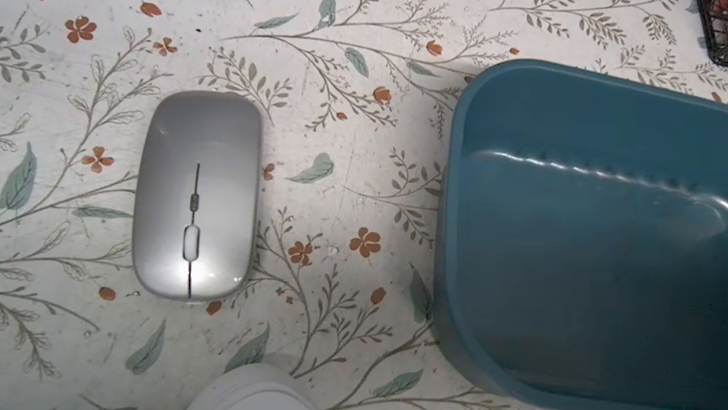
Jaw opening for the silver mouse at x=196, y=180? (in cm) The physical width of the silver mouse at x=196, y=180 comes out to 5.5 cm.
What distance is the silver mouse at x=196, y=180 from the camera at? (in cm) In camera coordinates, the silver mouse at x=196, y=180 has a depth of 23.7 cm.
